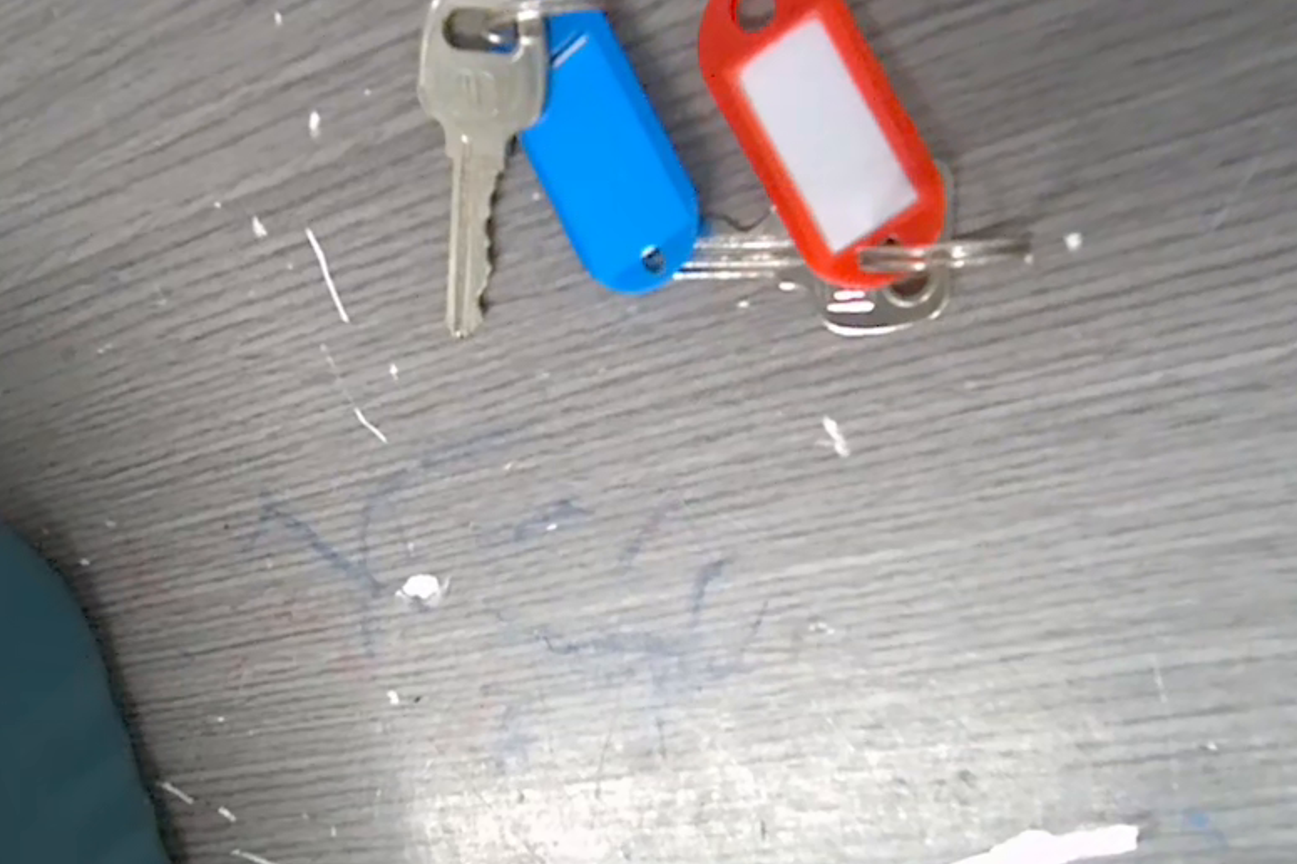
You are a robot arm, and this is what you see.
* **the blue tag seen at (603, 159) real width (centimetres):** 2.1
